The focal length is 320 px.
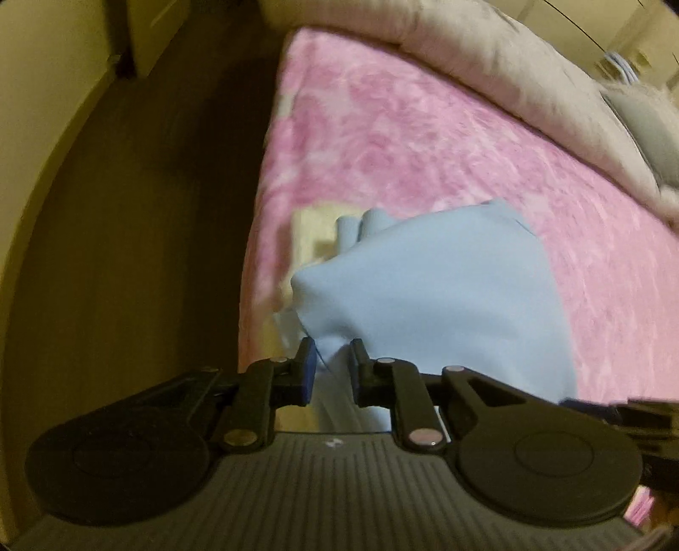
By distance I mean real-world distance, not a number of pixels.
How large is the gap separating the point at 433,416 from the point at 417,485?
0.93 inches

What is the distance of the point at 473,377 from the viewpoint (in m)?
0.088

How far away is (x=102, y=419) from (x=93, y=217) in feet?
3.799

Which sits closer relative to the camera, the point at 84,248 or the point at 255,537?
the point at 255,537

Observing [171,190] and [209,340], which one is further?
[171,190]

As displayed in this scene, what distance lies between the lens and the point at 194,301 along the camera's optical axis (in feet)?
2.875

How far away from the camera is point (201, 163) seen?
1.058 meters

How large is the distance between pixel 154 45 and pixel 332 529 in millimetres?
1827

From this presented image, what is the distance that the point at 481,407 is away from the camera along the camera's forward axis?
6.9cm

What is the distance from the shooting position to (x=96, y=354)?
2.367ft

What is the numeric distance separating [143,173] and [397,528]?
1.266 meters

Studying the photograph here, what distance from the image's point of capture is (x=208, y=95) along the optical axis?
1204 millimetres

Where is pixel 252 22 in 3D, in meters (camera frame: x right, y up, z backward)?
(-0.547, 1.719, -1.534)

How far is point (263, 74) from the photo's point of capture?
1318 millimetres

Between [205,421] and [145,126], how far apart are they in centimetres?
143.2

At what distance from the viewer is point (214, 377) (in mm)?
88

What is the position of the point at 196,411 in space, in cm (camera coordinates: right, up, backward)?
(-3.5, -3.4, -7.0)

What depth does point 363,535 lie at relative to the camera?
3.7 centimetres

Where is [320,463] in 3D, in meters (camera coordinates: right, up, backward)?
(-0.003, -0.036, -0.055)

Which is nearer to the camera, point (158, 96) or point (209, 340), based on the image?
point (209, 340)

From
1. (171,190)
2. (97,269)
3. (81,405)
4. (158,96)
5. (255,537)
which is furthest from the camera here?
(158,96)

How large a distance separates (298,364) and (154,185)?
1.139 m

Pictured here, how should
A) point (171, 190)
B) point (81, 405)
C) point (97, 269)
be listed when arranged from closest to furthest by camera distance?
point (81, 405) → point (97, 269) → point (171, 190)
